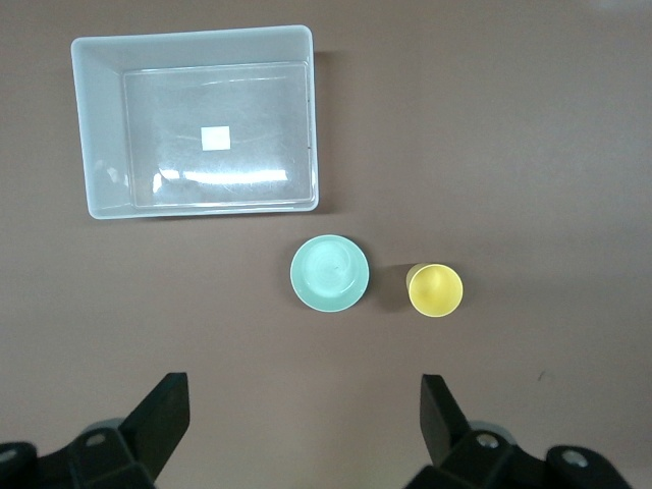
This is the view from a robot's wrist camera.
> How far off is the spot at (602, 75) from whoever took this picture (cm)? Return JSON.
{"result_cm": 59.8}
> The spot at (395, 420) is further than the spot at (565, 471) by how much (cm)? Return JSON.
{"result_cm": 57.9}
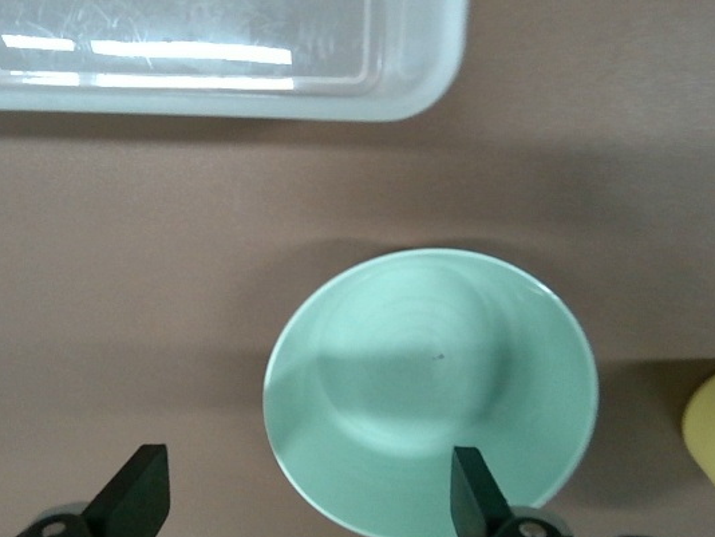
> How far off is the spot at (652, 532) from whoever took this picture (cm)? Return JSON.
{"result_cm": 25.3}
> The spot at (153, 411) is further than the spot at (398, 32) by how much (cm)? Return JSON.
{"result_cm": 3.9}
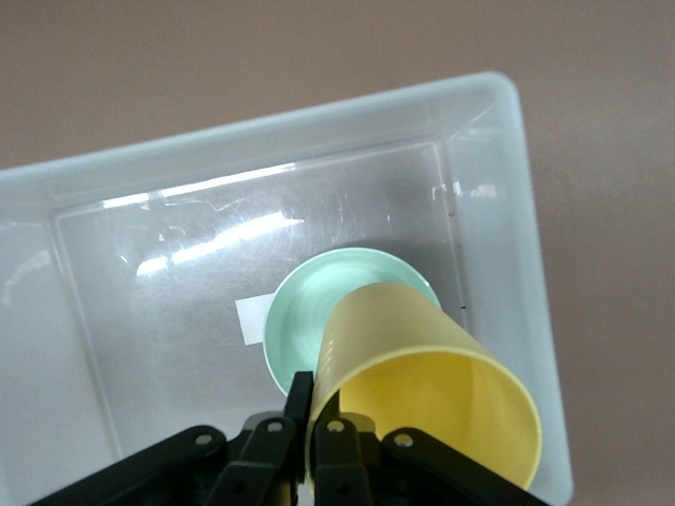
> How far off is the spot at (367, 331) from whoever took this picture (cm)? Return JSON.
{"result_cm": 14.1}
